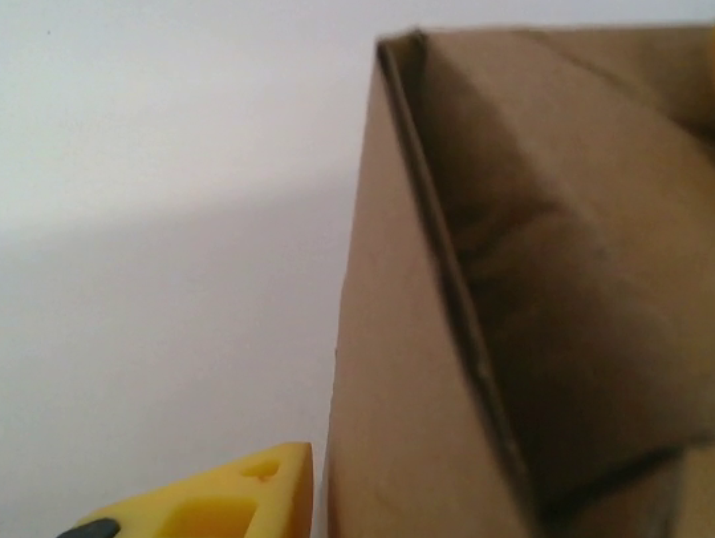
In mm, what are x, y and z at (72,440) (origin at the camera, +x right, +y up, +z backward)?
(-64, -38, -115)

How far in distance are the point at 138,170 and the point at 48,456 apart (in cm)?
9.3

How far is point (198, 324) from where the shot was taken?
0.449 ft

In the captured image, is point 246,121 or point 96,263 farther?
point 246,121

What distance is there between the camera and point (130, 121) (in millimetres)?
184

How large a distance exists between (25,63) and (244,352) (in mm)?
155

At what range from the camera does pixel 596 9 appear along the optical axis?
0.286 meters

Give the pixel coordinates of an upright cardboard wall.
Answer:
(399, 408)

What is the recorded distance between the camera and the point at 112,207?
0.158 m

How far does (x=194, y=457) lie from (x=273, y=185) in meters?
0.090

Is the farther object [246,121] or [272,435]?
[246,121]

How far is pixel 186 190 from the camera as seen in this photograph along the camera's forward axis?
0.166 metres

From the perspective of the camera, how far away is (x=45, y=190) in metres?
0.160

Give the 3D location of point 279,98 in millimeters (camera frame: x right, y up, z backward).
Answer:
(-30, 66, -202)

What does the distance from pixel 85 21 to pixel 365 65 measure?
121 mm

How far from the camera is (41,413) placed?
0.118 meters

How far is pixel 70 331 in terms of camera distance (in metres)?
0.131

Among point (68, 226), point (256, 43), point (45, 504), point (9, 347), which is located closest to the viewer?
point (45, 504)
